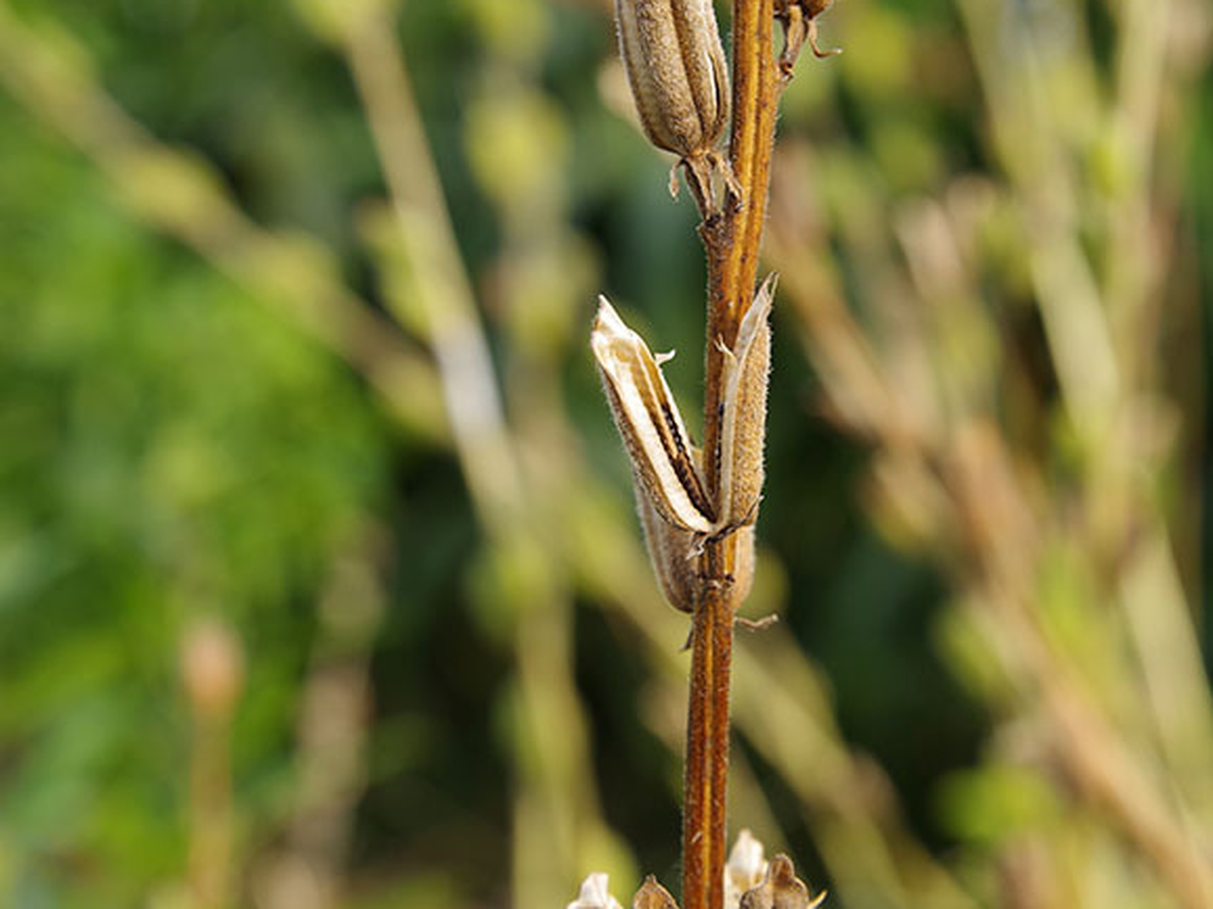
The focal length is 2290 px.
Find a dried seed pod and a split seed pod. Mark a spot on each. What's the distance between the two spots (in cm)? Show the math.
Dried seed pod: pixel (744, 415), depth ≈ 19.1 cm
Split seed pod: pixel (679, 459), depth ≈ 19.5 cm
Difference in the image plane ≈ 0.7 cm
Depth difference = 19.5 − 19.1 = 0.4 cm
Distance = √(difference in the image plane² + depth difference²) = √(0.7² + 0.4²) = 0.8 cm
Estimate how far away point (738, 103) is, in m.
0.192
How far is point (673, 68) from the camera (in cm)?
19.4
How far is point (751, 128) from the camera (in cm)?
19.3
